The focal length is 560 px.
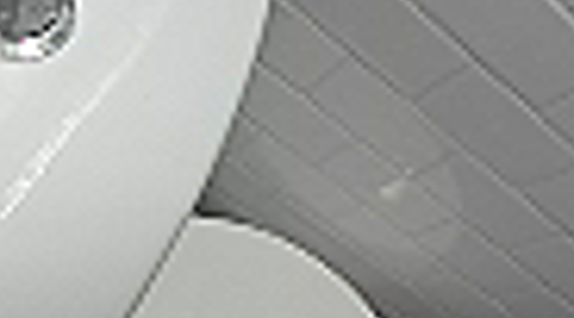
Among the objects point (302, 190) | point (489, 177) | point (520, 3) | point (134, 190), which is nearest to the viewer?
point (134, 190)

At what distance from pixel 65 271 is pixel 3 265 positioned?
0.85 inches

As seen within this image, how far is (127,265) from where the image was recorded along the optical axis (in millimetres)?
217

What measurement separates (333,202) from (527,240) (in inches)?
8.50

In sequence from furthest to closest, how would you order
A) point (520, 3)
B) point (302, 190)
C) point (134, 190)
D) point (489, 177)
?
point (302, 190) > point (489, 177) > point (520, 3) > point (134, 190)

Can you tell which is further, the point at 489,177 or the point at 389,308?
the point at 389,308

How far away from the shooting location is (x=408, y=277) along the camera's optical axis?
0.72m

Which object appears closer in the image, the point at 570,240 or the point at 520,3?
the point at 520,3

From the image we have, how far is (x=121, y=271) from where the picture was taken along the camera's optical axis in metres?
0.21

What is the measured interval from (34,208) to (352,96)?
1.325 feet

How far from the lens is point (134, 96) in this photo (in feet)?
0.81

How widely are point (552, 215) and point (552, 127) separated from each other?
0.362 ft

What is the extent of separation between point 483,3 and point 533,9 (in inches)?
1.45

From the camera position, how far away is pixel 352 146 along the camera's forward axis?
608 mm

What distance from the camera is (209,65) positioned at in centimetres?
28.7

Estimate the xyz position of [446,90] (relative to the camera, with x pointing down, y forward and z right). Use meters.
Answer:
(-0.062, 0.520, 0.144)

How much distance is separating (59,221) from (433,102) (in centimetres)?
40.5

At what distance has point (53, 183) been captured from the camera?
0.21m

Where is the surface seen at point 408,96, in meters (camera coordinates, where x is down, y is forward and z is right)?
(-0.058, 0.538, 0.114)

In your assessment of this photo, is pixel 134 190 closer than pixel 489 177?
Yes

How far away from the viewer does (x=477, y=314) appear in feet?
2.38

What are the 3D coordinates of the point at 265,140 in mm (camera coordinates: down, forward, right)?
(-21, 651, -26)

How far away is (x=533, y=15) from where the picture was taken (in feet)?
1.47
